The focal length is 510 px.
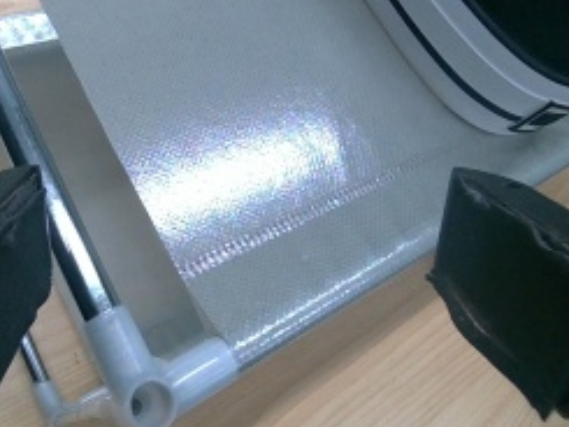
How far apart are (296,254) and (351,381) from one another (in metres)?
0.246

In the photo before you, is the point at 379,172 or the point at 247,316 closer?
the point at 247,316

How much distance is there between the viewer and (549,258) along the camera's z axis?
0.272 ft

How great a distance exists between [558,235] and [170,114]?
0.101 m

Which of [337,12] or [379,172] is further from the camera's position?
[337,12]

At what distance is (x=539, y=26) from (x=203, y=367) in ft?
0.496

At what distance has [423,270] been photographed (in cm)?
42.7

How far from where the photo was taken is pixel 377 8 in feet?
0.660

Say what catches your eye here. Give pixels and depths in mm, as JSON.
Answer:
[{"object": "rack", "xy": [221, 121], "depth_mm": 151}]

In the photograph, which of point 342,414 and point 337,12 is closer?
point 337,12

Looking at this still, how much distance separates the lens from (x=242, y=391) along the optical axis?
0.321 metres

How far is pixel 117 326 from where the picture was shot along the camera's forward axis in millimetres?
110

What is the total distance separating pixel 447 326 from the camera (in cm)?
41.7

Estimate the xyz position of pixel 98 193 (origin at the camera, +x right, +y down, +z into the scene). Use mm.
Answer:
(-123, -13, 320)

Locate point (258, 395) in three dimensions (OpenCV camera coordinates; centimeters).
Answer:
(-1.7, 11.7, 32.6)

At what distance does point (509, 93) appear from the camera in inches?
7.32

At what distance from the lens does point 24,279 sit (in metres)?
0.084

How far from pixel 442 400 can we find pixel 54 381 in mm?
273
